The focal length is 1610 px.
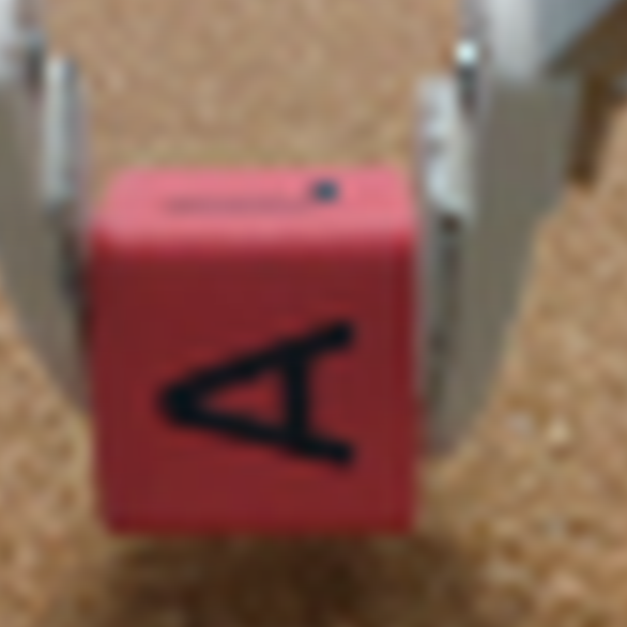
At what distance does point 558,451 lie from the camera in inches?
8.69

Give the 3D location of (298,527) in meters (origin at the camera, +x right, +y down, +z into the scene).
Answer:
(-0.002, 0.025, 0.190)

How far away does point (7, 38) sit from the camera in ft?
0.478

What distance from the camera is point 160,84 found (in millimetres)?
385

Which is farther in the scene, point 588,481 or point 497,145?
point 588,481

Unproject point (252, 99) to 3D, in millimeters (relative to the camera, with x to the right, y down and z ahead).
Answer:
(-14, -49, 369)

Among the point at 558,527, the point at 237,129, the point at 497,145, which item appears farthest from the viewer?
the point at 237,129

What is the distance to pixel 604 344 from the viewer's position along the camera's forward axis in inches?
9.78

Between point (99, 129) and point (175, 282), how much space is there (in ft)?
0.622

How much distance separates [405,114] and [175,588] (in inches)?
6.99

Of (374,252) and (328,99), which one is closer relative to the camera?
(374,252)

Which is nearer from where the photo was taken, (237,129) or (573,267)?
(573,267)

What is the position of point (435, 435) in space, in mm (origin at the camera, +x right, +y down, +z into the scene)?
(14, 14, 188)

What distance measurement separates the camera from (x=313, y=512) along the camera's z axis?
0.619 feet

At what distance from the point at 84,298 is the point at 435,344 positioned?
0.129ft

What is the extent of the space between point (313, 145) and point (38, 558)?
0.501 ft

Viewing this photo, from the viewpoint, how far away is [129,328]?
17.8 centimetres

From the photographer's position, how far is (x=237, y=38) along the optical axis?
415 millimetres

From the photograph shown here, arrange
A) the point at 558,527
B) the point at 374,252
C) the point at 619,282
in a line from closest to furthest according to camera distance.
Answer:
the point at 374,252
the point at 558,527
the point at 619,282

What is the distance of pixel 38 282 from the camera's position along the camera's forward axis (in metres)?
0.168

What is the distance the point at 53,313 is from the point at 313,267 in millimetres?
28

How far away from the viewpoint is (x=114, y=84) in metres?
0.387
